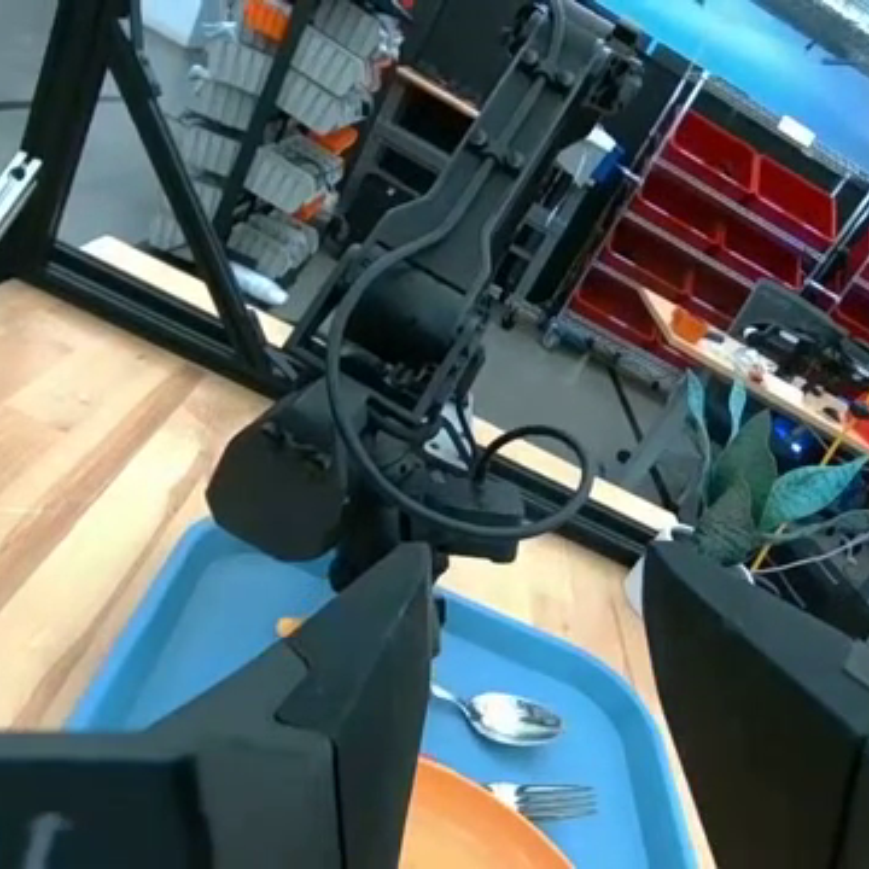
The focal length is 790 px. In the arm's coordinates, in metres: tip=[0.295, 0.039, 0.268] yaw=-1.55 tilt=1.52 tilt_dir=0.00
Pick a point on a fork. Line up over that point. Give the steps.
Fork: at (544, 800)
Spot straight below the gripper: below the image
Error right in the image ≈ 0.171 m
Error up in the image ≈ 0.234 m
Image right, in the arm's axes = (cos(yaw), sin(yaw)) = (cos(-1.55), sin(-1.55)) = (0.021, -1.000)
Image up, in the arm's axes = (-sin(yaw), cos(yaw)) = (1.000, 0.021)
Move = error right × image right + error up × image up = 0.171 × (0.021, -1.000) + 0.234 × (1.000, 0.021) = (0.238, -0.166) m
New position = tip + move = (0.295, 0.039) + (0.238, -0.166) = (0.533, -0.127) m
Distance to move = √(0.238² + (-0.166)²) = 0.290 m
Lined up already (within 0.02 m)? 0.290 ≥ 0.02, so no
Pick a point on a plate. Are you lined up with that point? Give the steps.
Plate: at (464, 831)
Spot straight below the gripper: below the image
Error right in the image ≈ 0.116 m
Error up in the image ≈ 0.187 m
Image right, in the arm's axes = (cos(yaw), sin(yaw)) = (cos(-1.55), sin(-1.55)) = (0.021, -1.000)
Image up, in the arm's axes = (-sin(yaw), cos(yaw)) = (1.000, 0.021)
Move = error right × image right + error up × image up = 0.116 × (0.021, -1.000) + 0.187 × (1.000, 0.021) = (0.189, -0.112) m
New position = tip + move = (0.295, 0.039) + (0.189, -0.112) = (0.484, -0.073) m
Distance to move = √(0.189² + (-0.112)²) = 0.220 m
Lined up (within 0.02 m)? 0.220 ≥ 0.02, so no
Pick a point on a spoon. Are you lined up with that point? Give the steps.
Spoon: at (508, 720)
Spot straight below the gripper: below the image
Error right in the image ≈ 0.145 m
Error up in the image ≈ 0.277 m
Image right, in the arm's axes = (cos(yaw), sin(yaw)) = (cos(-1.55), sin(-1.55)) = (0.021, -1.000)
Image up, in the arm's axes = (-sin(yaw), cos(yaw)) = (1.000, 0.021)
Move = error right × image right + error up × image up = 0.145 × (0.021, -1.000) + 0.277 × (1.000, 0.021) = (0.280, -0.139) m
New position = tip + move = (0.295, 0.039) + (0.280, -0.139) = (0.575, -0.100) m
Distance to move = √(0.280² + (-0.139)²) = 0.313 m
Lined up (within 0.02 m)? 0.313 ≥ 0.02, so no
